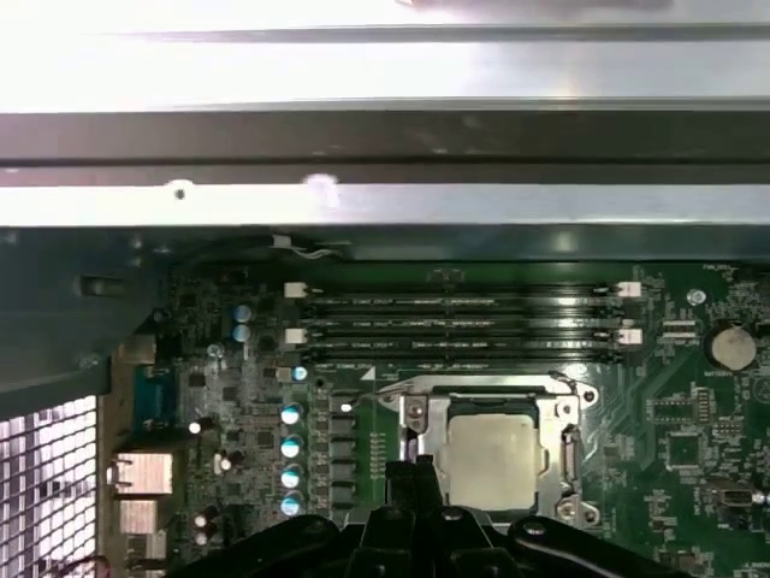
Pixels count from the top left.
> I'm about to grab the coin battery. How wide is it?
Around 20 mm, I'd say.
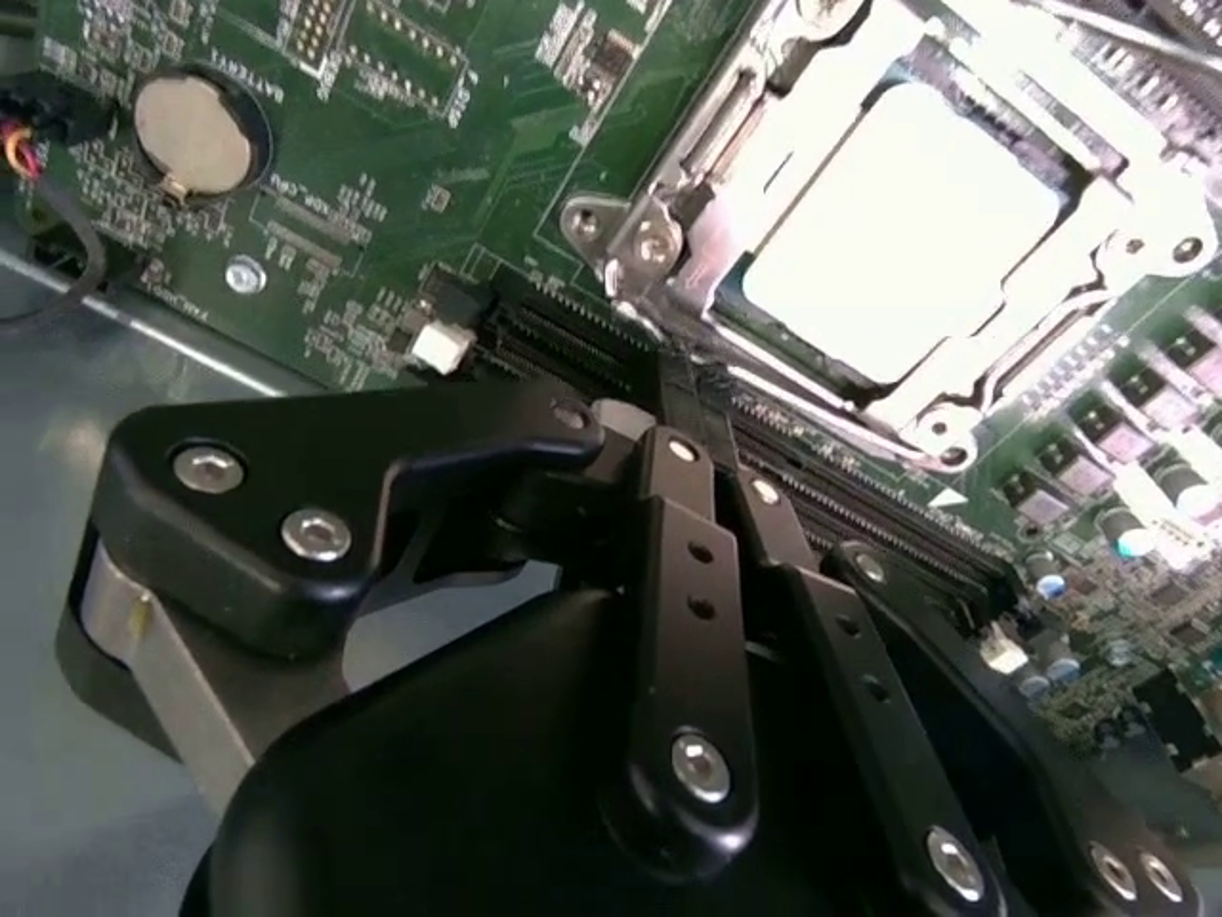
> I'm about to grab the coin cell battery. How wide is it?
Around 23 mm, I'd say.
